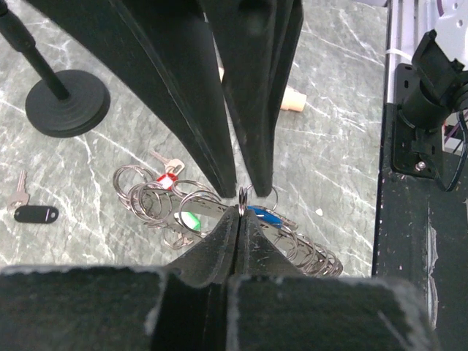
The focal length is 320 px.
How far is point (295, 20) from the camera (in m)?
0.126
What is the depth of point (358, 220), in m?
0.404
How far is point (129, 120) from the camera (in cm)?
44.7
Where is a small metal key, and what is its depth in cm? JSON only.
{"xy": [18, 199], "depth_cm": 38.8}
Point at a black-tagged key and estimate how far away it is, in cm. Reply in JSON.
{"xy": [42, 215], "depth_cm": 37.9}
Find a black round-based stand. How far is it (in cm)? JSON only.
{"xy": [63, 117], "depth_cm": 42.3}
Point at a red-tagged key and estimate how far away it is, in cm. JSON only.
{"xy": [167, 179], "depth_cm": 40.8}
